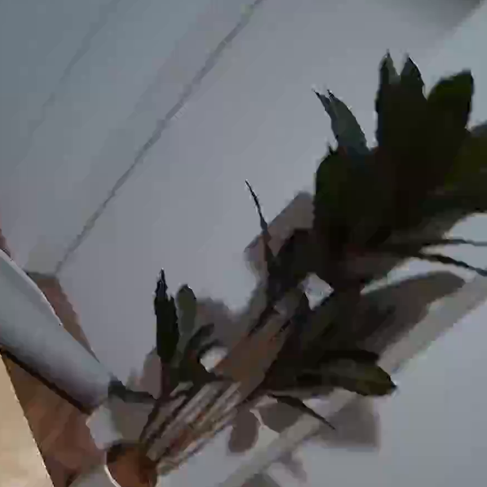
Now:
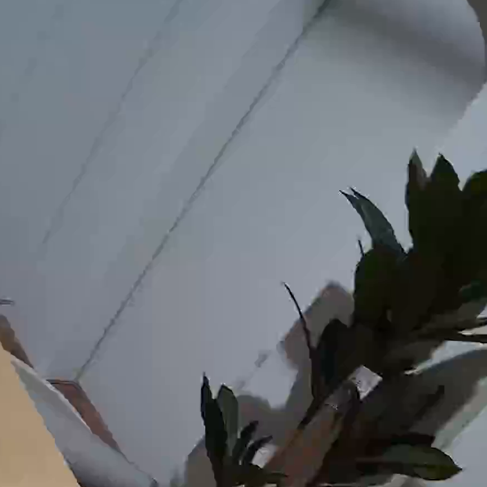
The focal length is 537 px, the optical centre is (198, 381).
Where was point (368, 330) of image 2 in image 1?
[323, 236]
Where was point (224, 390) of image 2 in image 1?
[184, 291]
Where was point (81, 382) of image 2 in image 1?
[59, 276]
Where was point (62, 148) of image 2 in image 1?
[55, 32]
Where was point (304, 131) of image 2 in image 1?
[303, 35]
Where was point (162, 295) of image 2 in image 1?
[144, 194]
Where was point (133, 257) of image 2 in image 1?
[118, 151]
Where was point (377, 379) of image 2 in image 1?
[328, 290]
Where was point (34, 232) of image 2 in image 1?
[21, 118]
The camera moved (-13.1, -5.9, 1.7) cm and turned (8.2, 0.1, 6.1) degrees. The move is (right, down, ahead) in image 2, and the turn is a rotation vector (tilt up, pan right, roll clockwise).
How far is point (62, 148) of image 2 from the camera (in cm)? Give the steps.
In image 1: (55, 32)
Lens distortion: too large to triangulate
Depth ≈ 207.5 cm
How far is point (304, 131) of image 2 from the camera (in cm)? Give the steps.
In image 1: (303, 35)
Lens distortion: too large to triangulate
Depth ≈ 177.7 cm
